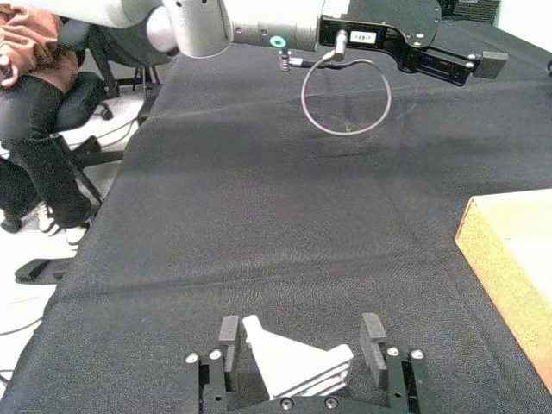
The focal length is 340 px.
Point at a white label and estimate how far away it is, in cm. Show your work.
Pixel: (364, 39)
Opposite edges: (349, 36), (375, 38)
Apparent size = √((375 − 349)² + (38 − 36)²) = 26 px
Actual size ≈ 2.2 cm
Distance from the camera = focal length × actual size ÷ apparent size = 340 × 2.2 ÷ 26 = 28.8 cm
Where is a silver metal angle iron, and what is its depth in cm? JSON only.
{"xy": [297, 363], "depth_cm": 15.8}
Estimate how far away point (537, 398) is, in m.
0.166
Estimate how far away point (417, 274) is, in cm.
22.5
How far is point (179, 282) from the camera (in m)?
0.233
